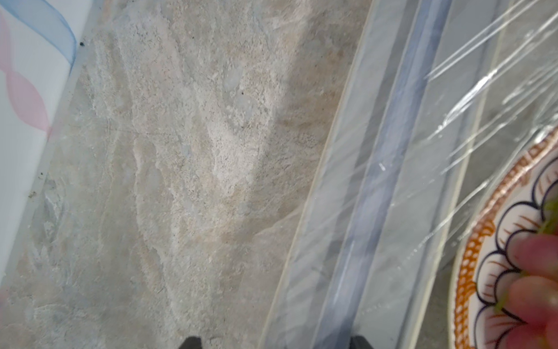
In this image, the depth of the surface at column 495, row 256 is roughly 122 mm.
The distance from the camera to the surface at column 206, row 79 is 213 mm.
The surface at column 503, row 253 lies at roughly 124 mm from the camera.
Between the surface at column 526, row 248 and the surface at column 255, row 58, the nearer to the camera turns out to be the surface at column 526, row 248.
The camera sees the surface at column 498, row 322 at a depth of 117 mm.
